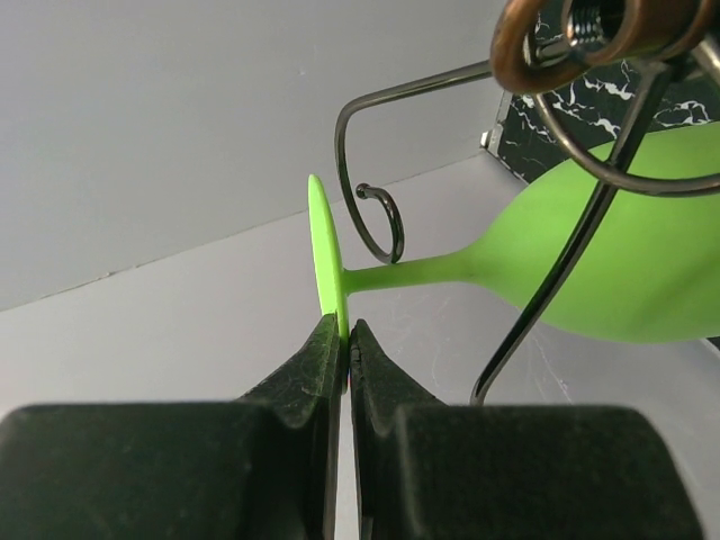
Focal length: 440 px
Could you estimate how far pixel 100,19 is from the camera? 35.0 cm
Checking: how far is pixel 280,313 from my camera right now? 47.5 cm
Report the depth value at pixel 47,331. 46.3 cm
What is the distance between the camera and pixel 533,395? 41.7 cm
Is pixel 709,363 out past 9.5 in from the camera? yes
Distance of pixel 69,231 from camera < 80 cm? yes
